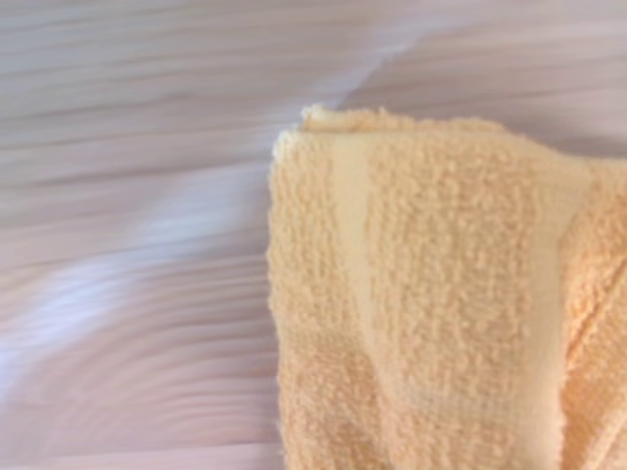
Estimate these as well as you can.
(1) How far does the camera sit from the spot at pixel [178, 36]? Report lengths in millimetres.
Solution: 149
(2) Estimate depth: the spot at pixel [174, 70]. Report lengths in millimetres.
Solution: 150
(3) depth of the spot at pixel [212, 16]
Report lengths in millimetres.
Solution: 147
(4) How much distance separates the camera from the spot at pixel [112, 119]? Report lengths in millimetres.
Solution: 153
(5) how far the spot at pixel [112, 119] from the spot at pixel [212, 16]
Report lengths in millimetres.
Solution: 37
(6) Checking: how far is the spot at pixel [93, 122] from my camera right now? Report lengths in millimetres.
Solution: 153
